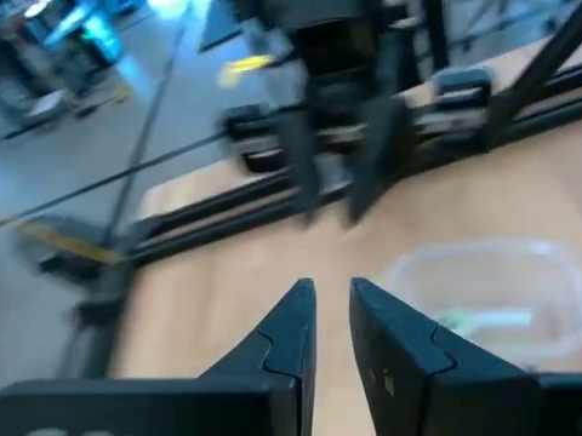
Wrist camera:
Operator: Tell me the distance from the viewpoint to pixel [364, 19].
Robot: Estimated at 0.220 meters.
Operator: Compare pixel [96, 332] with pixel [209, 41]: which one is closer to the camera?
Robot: Pixel [96, 332], I think.
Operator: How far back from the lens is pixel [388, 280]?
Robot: Its depth is about 0.397 meters.
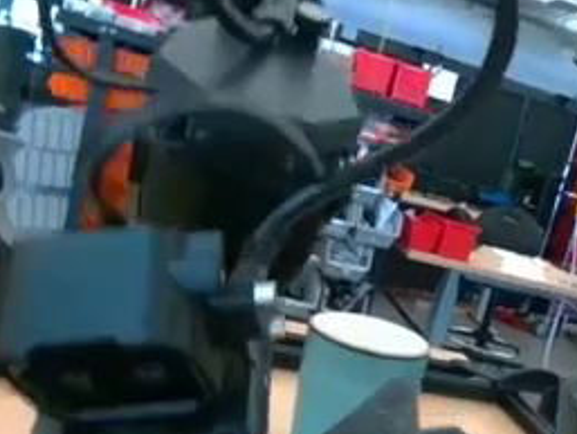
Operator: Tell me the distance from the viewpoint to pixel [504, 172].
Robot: Estimated at 4.552 meters.
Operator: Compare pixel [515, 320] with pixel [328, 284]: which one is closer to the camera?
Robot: Pixel [328, 284], I think.
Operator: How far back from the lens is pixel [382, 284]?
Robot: Its depth is about 2.455 meters.
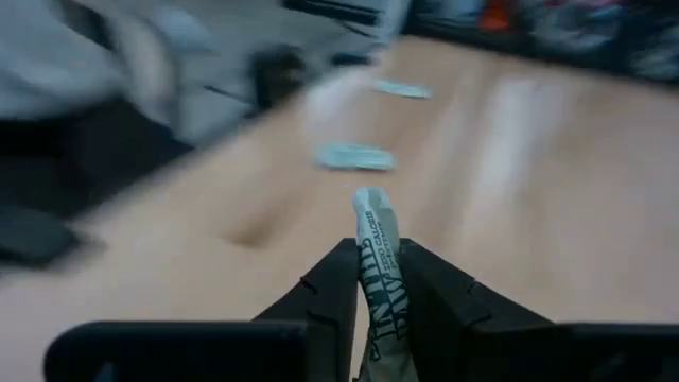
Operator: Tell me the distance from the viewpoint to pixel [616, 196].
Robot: Estimated at 0.263 meters.
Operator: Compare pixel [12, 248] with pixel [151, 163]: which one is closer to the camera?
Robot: Pixel [12, 248], I think.
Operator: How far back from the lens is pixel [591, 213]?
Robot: Its depth is about 0.242 meters.
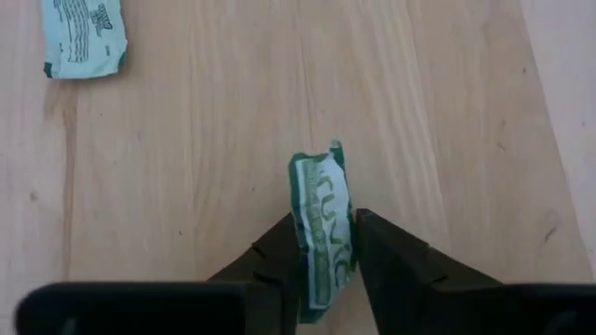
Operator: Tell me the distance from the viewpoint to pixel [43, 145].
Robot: Estimated at 0.111 meters.
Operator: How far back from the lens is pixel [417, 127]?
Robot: Its depth is about 0.113 meters.
